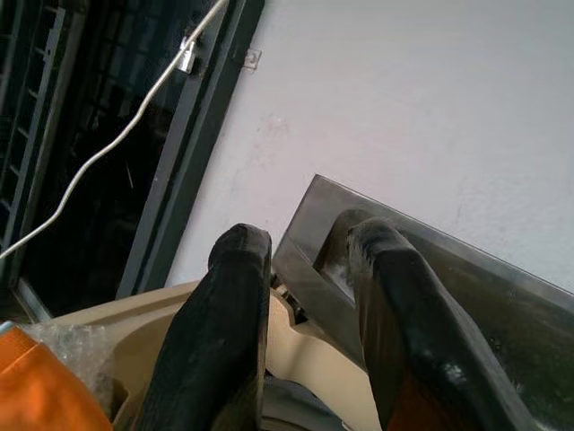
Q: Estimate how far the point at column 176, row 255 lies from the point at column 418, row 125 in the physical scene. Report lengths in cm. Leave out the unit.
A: 54.8
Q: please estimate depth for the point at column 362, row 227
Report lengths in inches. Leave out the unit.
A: 3.7
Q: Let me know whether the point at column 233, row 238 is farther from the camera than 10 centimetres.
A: no
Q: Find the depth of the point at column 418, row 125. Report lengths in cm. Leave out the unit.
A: 52.7
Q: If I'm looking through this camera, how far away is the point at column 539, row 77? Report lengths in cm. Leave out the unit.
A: 44.9
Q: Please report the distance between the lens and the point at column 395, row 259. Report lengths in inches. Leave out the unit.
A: 2.8
